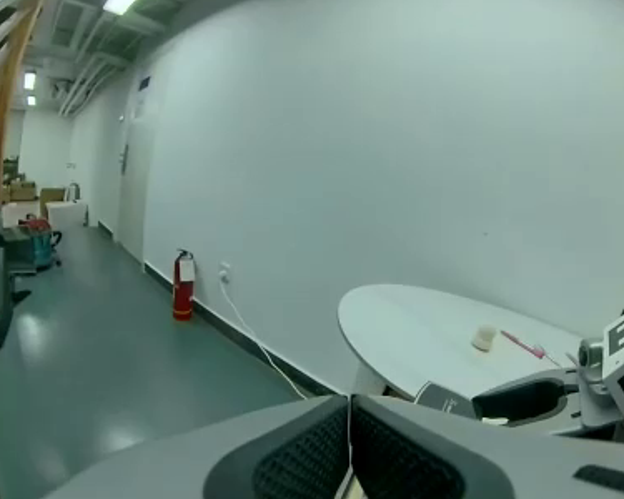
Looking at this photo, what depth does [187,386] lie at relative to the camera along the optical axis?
1112 mm

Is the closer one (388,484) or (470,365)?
(388,484)

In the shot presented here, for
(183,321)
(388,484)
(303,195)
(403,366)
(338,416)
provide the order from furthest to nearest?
(183,321) → (303,195) → (403,366) → (338,416) → (388,484)

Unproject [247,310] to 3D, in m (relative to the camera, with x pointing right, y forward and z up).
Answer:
(-0.378, 1.425, -0.345)

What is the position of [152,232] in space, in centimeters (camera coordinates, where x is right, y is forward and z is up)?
(-142.8, 212.1, 17.1)

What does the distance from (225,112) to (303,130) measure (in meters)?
0.66

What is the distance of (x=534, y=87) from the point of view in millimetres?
588

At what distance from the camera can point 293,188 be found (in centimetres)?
117.7

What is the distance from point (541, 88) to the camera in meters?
0.58

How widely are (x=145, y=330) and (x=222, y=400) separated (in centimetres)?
77.8

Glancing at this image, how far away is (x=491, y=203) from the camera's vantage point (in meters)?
0.71

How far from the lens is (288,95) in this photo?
117.6 centimetres

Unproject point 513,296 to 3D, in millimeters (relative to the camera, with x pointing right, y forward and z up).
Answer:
(670, 677, -151)

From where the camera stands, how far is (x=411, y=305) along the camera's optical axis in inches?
22.60

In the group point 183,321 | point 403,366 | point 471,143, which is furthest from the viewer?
point 183,321

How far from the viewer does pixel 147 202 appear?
2171 millimetres

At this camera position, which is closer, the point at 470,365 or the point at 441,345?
the point at 470,365

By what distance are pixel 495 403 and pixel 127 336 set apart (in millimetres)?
1813

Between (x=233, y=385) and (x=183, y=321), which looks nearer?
(x=233, y=385)

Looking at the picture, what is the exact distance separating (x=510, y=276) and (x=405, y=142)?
613 millimetres

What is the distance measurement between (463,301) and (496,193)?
38.3 cm

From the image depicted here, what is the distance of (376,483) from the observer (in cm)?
7.3

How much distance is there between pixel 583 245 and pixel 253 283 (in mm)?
1458
